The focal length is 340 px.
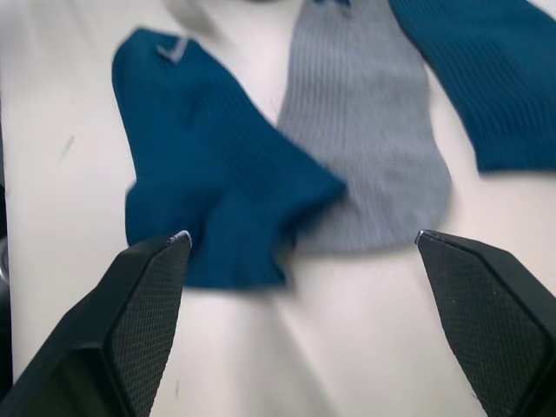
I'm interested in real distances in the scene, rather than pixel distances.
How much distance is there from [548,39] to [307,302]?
193 millimetres

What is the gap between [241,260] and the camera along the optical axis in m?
0.152

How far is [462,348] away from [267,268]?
8.4cm

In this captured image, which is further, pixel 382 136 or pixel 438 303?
pixel 382 136

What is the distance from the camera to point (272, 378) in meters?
0.133

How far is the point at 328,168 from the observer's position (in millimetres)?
164

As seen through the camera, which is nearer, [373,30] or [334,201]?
[334,201]

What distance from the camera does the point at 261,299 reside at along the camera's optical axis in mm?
147

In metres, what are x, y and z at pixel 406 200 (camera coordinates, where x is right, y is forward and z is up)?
(0.057, 0.150, 0.003)

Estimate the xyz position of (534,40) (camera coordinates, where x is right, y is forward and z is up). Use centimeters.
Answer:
(14.1, 18.4, 9.2)

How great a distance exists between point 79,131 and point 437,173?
21.4cm

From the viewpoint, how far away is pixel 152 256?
0.076m

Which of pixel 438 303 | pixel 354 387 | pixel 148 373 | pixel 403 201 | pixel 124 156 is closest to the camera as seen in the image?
pixel 148 373

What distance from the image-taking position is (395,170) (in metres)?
0.159

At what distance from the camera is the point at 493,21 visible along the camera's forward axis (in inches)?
7.73

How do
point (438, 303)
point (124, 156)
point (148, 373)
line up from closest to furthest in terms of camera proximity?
point (148, 373) → point (438, 303) → point (124, 156)

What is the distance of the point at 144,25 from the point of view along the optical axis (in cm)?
26.2

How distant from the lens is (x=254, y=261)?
0.493ft

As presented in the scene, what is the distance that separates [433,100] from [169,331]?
0.172 metres

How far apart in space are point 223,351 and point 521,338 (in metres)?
0.110

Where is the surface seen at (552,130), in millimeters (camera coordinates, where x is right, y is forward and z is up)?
(130, 158, 36)

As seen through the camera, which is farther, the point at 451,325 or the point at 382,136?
the point at 382,136

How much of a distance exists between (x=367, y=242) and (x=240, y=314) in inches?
2.46
